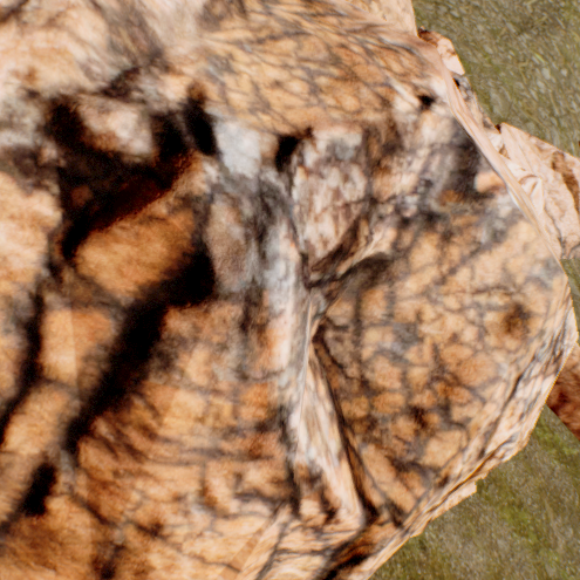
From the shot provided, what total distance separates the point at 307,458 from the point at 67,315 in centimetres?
288

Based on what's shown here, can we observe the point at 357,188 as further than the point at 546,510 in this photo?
No

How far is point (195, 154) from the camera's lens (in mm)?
3116

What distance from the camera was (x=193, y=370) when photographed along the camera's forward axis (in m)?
3.31

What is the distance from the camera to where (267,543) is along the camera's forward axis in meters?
4.52

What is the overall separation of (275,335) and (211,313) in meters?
0.68

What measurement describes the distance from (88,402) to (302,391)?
2102 millimetres

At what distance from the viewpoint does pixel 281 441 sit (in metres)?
3.84

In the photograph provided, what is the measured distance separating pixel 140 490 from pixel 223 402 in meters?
1.27

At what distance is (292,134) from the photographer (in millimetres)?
3466

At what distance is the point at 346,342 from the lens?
4860mm

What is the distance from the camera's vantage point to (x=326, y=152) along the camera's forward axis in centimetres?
358

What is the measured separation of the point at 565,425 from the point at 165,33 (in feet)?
50.0

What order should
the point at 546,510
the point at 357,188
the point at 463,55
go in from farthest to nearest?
the point at 463,55, the point at 546,510, the point at 357,188

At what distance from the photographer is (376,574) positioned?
8230mm

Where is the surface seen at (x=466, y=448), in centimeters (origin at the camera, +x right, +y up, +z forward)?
(237, -208, 513)

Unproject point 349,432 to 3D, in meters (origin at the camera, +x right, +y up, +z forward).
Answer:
(0.76, -1.77, 4.89)

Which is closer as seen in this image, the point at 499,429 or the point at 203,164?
the point at 203,164

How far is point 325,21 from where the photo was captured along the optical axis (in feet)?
14.2

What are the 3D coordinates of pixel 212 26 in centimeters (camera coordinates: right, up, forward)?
(-81, 279, 375)

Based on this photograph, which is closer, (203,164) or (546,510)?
(203,164)

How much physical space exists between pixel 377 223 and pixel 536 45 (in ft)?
94.9

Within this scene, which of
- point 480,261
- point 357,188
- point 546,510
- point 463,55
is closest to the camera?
point 357,188
